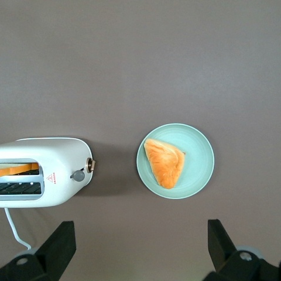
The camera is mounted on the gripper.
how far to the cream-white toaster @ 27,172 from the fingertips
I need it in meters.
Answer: 0.414 m
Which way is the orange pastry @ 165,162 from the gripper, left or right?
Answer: Right
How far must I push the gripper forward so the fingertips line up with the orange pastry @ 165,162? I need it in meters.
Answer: 0.395 m
